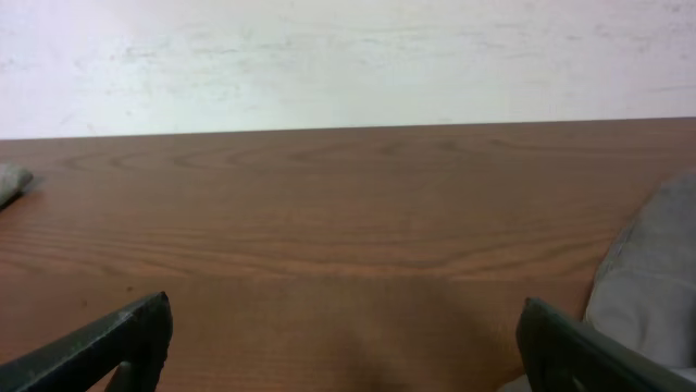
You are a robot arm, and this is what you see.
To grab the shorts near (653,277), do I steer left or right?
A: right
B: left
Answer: A
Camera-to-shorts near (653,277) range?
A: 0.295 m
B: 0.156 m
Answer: A
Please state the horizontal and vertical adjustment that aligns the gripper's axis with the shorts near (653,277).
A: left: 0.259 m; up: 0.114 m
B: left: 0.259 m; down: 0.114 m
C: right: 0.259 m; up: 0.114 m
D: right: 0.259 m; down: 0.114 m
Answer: D
